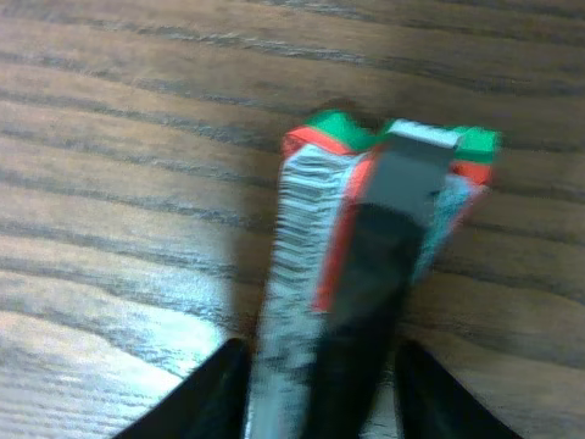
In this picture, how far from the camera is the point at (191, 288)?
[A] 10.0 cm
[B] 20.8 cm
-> [A] 10.0 cm
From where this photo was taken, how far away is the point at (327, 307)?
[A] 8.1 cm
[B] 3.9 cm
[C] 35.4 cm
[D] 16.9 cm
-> [A] 8.1 cm
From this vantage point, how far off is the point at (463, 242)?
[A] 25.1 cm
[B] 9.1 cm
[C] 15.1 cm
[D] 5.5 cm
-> [B] 9.1 cm
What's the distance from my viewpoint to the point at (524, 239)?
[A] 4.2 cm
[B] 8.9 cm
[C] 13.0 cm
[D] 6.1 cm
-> [B] 8.9 cm
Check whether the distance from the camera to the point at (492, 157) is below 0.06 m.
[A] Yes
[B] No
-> [B] No
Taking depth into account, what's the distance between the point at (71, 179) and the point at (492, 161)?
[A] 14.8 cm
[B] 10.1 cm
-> [B] 10.1 cm
